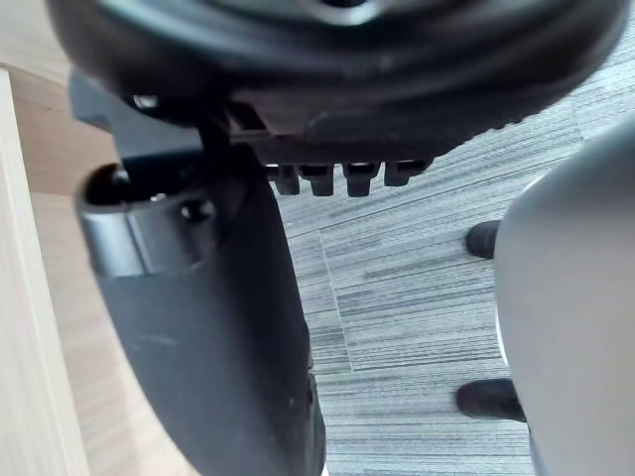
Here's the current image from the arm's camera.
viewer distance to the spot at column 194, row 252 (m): 0.050
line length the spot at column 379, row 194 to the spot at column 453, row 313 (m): 0.270
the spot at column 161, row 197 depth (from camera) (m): 0.048
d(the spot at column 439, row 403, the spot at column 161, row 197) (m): 0.678
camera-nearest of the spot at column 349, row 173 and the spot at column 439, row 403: spot at column 349, row 173
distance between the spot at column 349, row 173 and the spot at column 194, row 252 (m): 0.064
